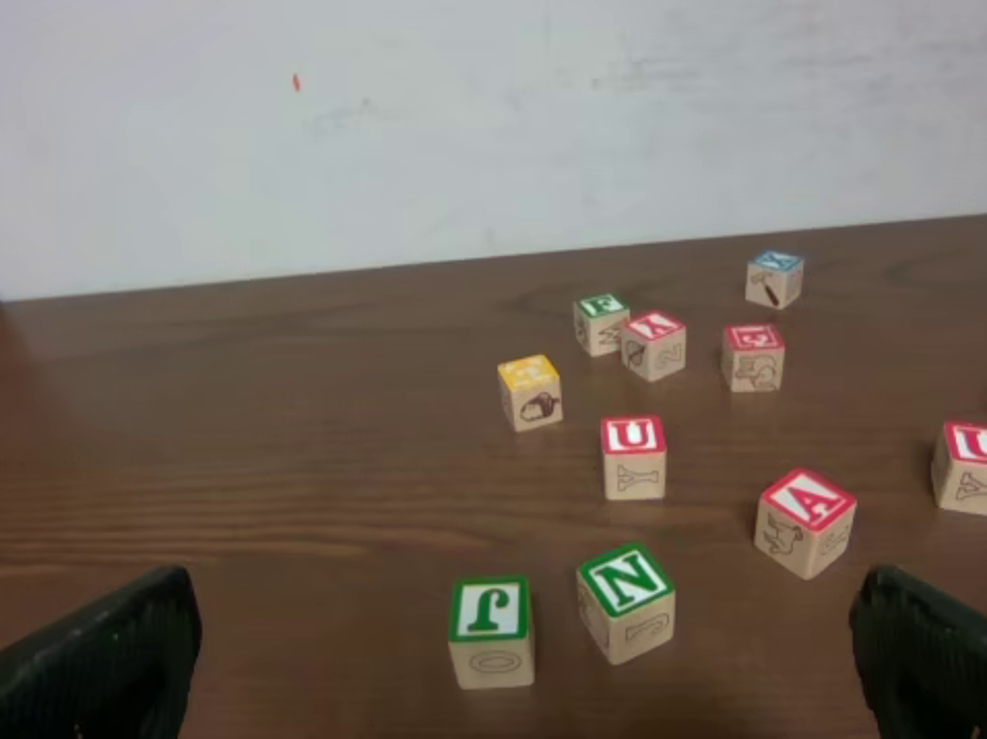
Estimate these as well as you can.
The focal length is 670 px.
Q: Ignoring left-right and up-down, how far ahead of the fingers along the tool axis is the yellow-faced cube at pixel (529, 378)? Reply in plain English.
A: Approximately 27.4cm.
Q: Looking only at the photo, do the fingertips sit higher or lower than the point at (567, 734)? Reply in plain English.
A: The fingertips are higher in the photo.
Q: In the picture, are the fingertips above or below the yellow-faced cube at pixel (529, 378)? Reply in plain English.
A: The fingertips appear below the yellow-faced cube at pixel (529, 378) in the picture.
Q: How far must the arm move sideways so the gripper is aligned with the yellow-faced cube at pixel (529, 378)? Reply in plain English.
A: Roughly 0.6cm to the right.
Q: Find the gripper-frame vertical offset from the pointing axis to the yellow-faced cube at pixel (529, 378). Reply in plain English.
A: You'd move 10.3cm down.
